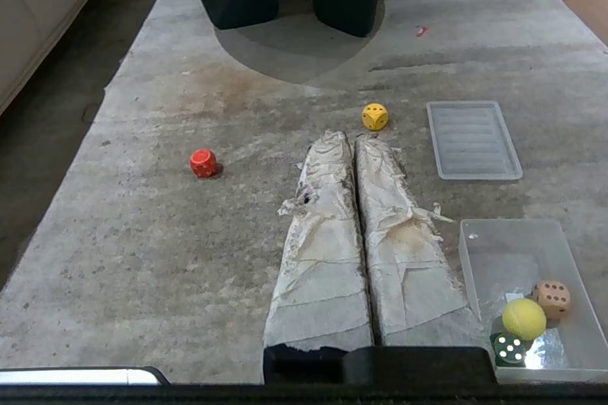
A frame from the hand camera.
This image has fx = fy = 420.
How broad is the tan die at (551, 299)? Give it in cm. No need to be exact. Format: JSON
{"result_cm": 6}
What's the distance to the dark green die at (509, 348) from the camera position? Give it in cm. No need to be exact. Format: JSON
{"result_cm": 65}
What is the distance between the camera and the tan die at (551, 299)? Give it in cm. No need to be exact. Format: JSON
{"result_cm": 70}
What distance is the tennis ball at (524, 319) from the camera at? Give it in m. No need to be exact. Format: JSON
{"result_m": 0.68}
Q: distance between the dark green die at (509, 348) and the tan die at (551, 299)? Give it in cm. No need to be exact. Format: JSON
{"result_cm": 12}
